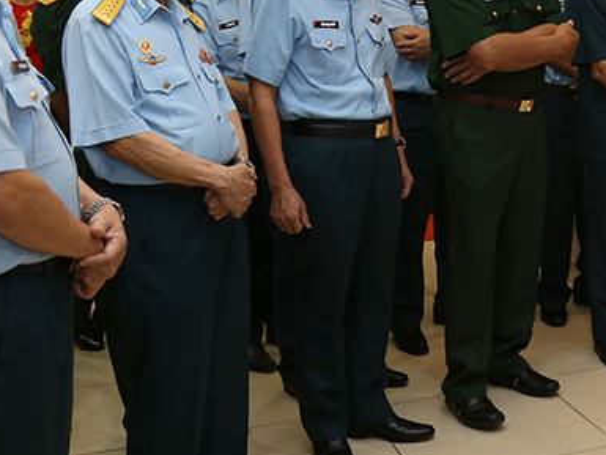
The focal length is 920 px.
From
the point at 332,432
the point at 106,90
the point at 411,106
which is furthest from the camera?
the point at 411,106

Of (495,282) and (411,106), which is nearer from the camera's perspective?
(495,282)

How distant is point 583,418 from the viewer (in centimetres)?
316

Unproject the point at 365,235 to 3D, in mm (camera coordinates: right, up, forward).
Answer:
(196, -23, 2854)

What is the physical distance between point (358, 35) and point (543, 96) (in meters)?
1.61

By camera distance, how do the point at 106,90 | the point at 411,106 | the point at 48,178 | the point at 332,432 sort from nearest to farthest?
1. the point at 48,178
2. the point at 106,90
3. the point at 332,432
4. the point at 411,106

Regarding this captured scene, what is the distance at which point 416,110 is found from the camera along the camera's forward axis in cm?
398

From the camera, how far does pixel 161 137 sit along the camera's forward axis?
2.19 meters

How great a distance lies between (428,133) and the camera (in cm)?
397

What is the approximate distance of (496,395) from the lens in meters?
3.39

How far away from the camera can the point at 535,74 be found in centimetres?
306

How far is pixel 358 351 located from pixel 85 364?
1559 millimetres

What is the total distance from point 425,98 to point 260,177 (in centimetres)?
101

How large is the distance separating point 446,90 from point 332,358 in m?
0.96

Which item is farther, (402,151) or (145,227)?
(402,151)

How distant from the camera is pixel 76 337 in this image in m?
4.35

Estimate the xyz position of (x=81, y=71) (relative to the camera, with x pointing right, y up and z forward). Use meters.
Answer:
(-0.53, 0.37, 2.22)

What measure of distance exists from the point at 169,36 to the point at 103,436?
5.42ft

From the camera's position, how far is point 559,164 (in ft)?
13.4

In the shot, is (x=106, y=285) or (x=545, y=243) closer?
(x=106, y=285)

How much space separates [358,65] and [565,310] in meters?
1.95

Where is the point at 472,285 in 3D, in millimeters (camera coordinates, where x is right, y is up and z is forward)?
(579, -198, 3115)

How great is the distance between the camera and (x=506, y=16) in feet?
9.83
